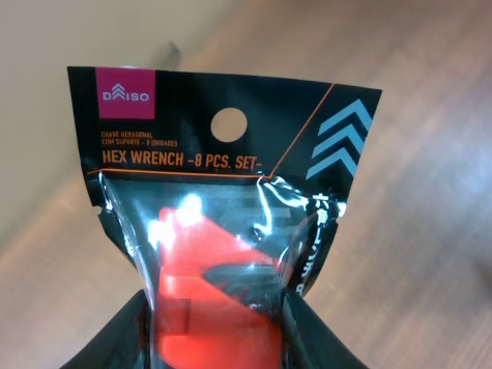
Q1. Give me the fingertip distance to the packet.
A1. about 3.0 cm

